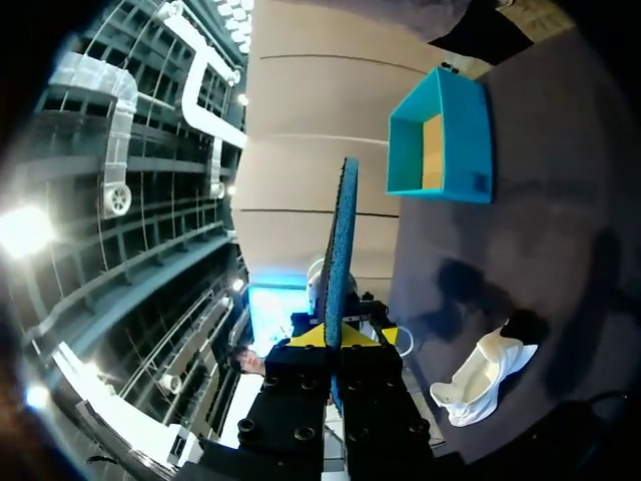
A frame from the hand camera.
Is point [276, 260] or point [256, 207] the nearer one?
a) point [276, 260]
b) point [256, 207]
b) point [256, 207]
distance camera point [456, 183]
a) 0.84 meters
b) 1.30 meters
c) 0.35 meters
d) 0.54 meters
c) 0.35 meters
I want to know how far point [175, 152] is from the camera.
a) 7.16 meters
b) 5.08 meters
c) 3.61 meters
c) 3.61 meters
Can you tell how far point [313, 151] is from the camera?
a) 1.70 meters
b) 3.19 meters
a) 1.70 meters
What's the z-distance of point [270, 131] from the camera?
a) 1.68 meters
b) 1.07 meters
a) 1.68 meters
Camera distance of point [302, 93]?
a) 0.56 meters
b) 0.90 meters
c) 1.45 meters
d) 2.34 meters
c) 1.45 meters
